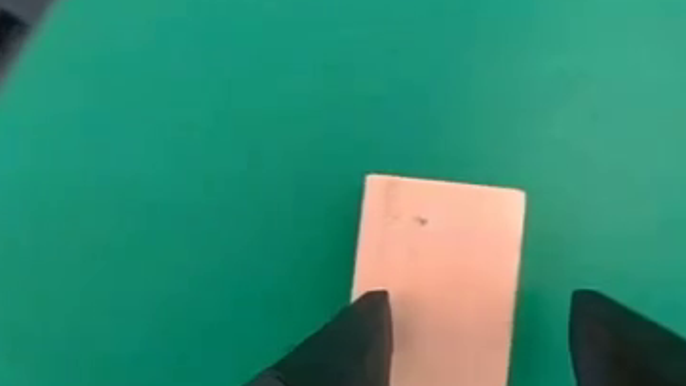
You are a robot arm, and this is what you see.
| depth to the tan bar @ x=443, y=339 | 10 centimeters |
